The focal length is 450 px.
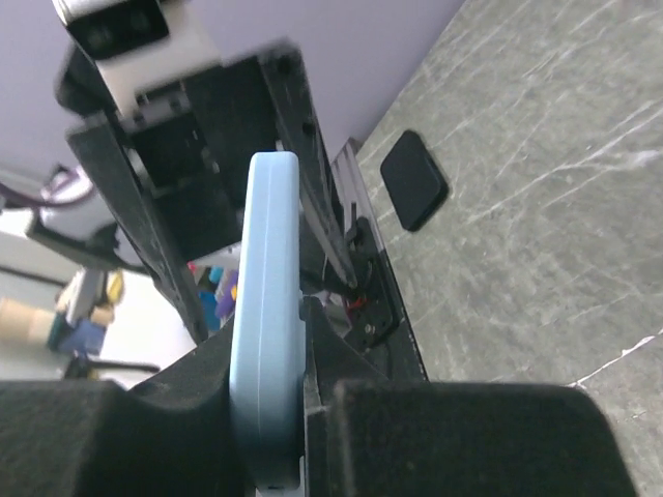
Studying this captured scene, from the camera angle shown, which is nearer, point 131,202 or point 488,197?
point 131,202

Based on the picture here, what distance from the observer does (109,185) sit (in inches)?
8.30

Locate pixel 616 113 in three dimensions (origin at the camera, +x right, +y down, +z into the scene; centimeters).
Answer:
(22.9, -10.9, 37.4)

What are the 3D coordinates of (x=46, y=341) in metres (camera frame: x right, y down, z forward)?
(-1.737, 0.564, 2.608)

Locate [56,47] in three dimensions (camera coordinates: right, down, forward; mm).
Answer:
(-398, -292, 618)

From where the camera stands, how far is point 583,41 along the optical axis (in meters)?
0.426

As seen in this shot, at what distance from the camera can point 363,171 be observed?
0.725 meters

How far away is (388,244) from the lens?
595 mm

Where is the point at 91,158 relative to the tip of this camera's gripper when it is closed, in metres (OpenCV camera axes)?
(-0.099, -0.061, 0.057)

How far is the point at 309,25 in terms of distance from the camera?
25.79 inches

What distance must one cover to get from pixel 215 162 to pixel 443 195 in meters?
0.342

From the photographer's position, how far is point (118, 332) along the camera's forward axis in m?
2.704

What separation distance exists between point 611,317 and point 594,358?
0.104 feet

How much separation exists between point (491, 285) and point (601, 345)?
4.51 inches

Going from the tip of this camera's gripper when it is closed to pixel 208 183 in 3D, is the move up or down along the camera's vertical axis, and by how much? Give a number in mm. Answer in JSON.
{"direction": "up", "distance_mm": 54}

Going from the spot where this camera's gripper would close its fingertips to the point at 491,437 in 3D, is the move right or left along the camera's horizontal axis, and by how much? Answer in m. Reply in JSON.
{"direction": "right", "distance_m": 0.027}

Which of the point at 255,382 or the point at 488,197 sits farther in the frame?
the point at 488,197

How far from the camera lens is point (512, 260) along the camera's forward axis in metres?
0.417

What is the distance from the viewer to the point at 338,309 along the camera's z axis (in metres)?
0.633

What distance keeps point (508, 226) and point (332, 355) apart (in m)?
0.382

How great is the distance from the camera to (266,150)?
24.9 centimetres

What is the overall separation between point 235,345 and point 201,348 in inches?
0.65

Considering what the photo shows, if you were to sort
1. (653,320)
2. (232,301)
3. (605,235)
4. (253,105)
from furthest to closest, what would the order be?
(232,301)
(605,235)
(653,320)
(253,105)

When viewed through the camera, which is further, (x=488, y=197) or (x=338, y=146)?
(x=338, y=146)

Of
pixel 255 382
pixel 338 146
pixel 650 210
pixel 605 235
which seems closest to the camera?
pixel 255 382

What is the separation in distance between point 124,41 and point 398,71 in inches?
22.88

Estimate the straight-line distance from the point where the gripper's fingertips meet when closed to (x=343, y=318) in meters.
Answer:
0.482
